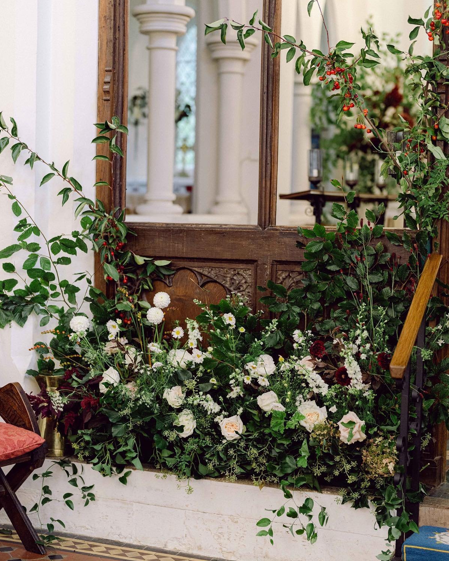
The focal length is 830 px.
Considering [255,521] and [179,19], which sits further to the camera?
[179,19]

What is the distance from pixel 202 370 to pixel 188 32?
31.1ft

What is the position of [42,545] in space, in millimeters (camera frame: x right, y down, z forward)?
(-800, 1163, 3667)

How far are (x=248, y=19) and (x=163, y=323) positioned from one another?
12.8 feet

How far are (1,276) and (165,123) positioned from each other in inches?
112

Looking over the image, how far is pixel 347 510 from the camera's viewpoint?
11.4 feet

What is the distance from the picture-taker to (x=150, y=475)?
381cm

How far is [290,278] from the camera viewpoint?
4.05 m

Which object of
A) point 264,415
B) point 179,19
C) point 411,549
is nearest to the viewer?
point 411,549

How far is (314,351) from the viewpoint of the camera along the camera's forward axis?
3.64m

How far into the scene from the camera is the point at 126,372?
158 inches

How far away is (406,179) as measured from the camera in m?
3.62

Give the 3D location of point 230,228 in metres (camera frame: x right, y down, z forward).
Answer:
(0.03, -0.26, 4.15)

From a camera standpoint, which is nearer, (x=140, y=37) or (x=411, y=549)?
(x=411, y=549)

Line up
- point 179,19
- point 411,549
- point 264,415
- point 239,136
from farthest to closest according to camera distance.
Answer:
point 239,136 > point 179,19 > point 264,415 > point 411,549

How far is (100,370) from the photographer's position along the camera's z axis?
3942 millimetres

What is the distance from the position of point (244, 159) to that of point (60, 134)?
153 inches

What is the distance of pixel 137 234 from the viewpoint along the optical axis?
4357 mm

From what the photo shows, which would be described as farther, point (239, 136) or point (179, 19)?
point (239, 136)

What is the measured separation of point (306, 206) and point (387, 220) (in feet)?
3.71

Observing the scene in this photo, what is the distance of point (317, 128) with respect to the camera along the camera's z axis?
9306mm

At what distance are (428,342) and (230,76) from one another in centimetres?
457

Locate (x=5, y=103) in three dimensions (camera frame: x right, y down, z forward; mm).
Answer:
(-1086, -876, 4089)
